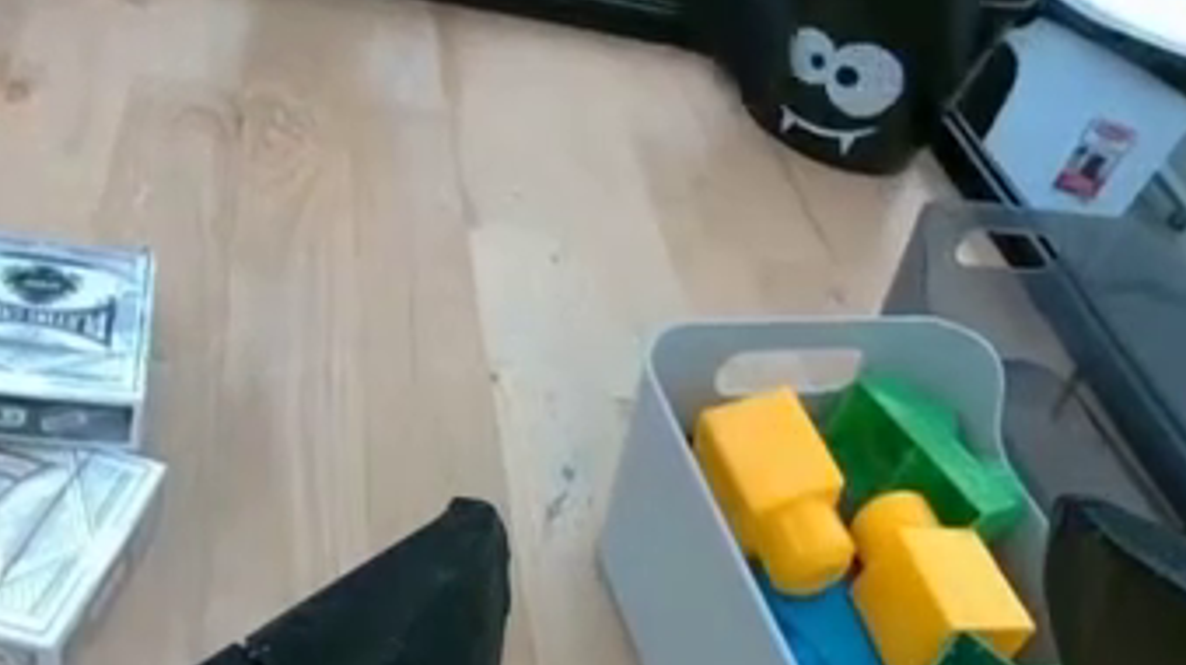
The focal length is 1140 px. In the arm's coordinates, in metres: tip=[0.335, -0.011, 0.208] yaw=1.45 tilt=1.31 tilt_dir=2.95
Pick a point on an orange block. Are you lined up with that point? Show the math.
Orange block: at (764, 453)
Where the gripper would land if it went straight down: below the image
Offset right in the image: about 0.058 m
Offset up in the image: about 0.178 m
Image right, in the arm's axes = (cos(yaw), sin(yaw)) = (cos(1.45), sin(1.45)) = (0.121, 0.993)
Image up, in the arm's axes = (-sin(yaw), cos(yaw)) = (-0.993, 0.121)
Move = offset right * image right + offset up * image up = 0.058 * (0.121, 0.993) + 0.178 * (-0.993, 0.121) = (-0.170, 0.079) m
New position = tip + move = (0.335, -0.011) + (-0.170, 0.079) = (0.165, 0.068) m
Distance to move = sqrt((-0.170)^2 + 0.079^2) = 0.187 m
Lined up (within 0.02 m)? 0.187 >= 0.02, so no
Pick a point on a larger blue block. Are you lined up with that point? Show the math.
Larger blue block: at (823, 635)
Where the gripper would land if it went straight down: below the image
Offset right in the image: about 0.084 m
Offset up in the image: about 0.140 m
Image right, in the arm's axes = (cos(yaw), sin(yaw)) = (cos(1.45), sin(1.45)) = (0.121, 0.993)
Image up, in the arm's axes = (-sin(yaw), cos(yaw)) = (-0.993, 0.121)
Move = offset right * image right + offset up * image up = 0.084 * (0.121, 0.993) + 0.140 * (-0.993, 0.121) = (-0.129, 0.100) m
New position = tip + move = (0.335, -0.011) + (-0.129, 0.100) = (0.206, 0.089) m
Distance to move = sqrt((-0.129)^2 + 0.100^2) = 0.163 m
Lined up (within 0.02 m)? 0.163 >= 0.02, so no
